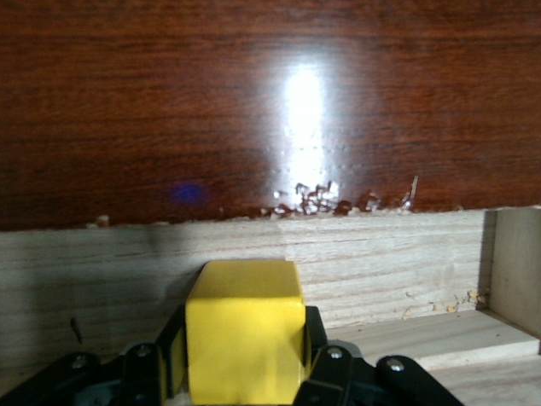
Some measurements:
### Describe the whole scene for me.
A gripper with black fingers holds a yellow block in front of pale, unfinished wood that looks like the inside of a drawer or box. Above it is a glossy reddish-brown wood surface with a bright reflection and a rough, chipped edge. A few small shavings or bits of debris lie on the pale wood to the right.

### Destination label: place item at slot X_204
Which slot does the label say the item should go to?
The item should go to slot X_204.

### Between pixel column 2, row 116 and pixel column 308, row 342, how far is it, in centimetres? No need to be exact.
12 centimetres.

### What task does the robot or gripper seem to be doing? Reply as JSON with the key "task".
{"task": "holding a block between the gripper's fingers, perhaps to move or place it"}

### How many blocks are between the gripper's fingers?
Just one

